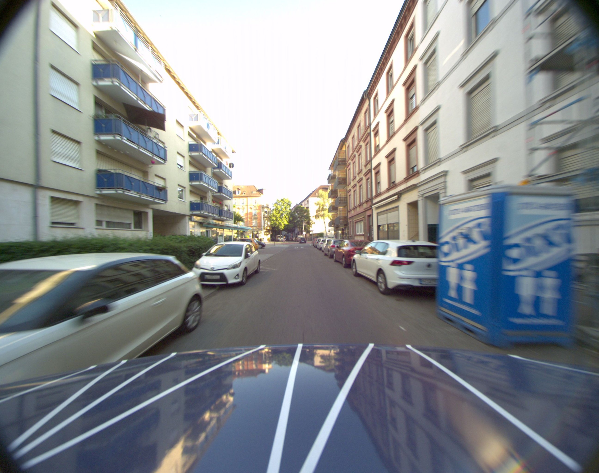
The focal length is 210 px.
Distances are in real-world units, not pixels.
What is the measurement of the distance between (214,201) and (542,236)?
1006 inches

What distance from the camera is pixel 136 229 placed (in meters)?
13.9

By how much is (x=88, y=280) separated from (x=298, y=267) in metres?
9.66

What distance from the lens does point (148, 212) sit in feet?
47.3

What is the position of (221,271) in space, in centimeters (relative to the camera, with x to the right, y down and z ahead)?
(-251, 104, 669)

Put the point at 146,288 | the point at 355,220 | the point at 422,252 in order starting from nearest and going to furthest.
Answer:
1. the point at 146,288
2. the point at 422,252
3. the point at 355,220

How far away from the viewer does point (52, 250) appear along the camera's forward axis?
22.4 feet

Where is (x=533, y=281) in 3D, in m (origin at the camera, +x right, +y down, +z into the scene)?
(3.07, 0.57, 2.78)

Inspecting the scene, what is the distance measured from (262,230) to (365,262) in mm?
66221

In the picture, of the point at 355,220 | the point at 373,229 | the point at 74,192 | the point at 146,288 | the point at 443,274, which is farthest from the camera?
the point at 355,220

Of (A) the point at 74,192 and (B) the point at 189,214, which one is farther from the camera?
(B) the point at 189,214

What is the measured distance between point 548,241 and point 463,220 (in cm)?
95

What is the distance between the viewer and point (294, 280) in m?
8.34

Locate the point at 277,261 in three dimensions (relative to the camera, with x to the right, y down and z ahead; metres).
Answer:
(-1.73, 1.67, 15.55)

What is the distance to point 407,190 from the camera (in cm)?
1228

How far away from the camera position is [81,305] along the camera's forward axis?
109 inches

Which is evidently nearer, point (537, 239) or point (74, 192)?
point (537, 239)

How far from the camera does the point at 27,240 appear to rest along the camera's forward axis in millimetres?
8082

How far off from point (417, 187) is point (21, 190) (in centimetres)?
1724

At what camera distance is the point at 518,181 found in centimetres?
625

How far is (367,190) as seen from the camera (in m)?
20.6

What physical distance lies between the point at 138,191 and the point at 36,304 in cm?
1158

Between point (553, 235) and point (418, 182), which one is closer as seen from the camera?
point (553, 235)
